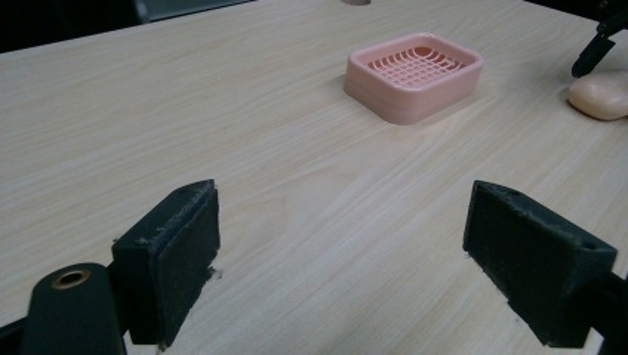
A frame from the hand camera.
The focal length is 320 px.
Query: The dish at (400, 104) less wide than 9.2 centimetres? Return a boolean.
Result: false
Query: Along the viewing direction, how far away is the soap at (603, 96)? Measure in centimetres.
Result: about 29.8 centimetres
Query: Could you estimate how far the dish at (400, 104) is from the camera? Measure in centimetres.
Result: about 27.3 centimetres
